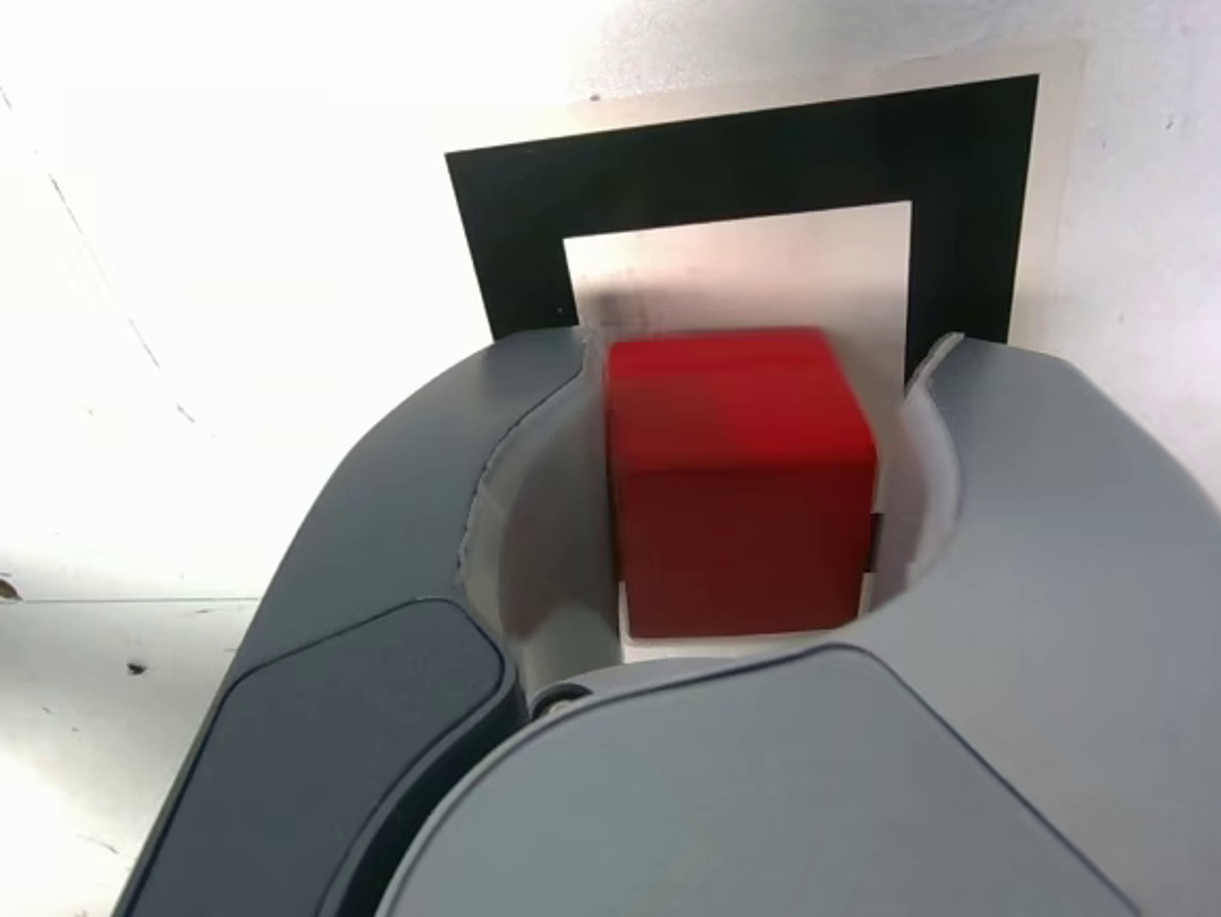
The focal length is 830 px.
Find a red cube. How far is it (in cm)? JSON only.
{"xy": [742, 453], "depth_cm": 12.4}
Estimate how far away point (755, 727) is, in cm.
6.1
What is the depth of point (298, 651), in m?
0.08
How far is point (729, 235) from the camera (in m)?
0.15
